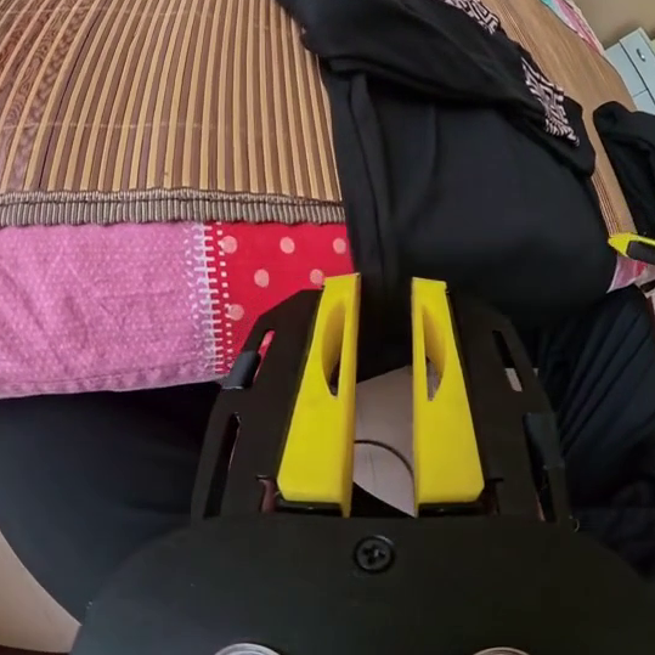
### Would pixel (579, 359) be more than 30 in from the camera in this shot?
No.

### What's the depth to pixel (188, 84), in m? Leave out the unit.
0.162

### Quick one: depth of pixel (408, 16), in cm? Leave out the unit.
18.5

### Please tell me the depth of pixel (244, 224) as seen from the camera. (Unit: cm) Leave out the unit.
17.0

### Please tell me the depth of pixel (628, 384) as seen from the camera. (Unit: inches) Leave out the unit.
15.9

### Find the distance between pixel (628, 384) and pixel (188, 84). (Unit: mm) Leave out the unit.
653

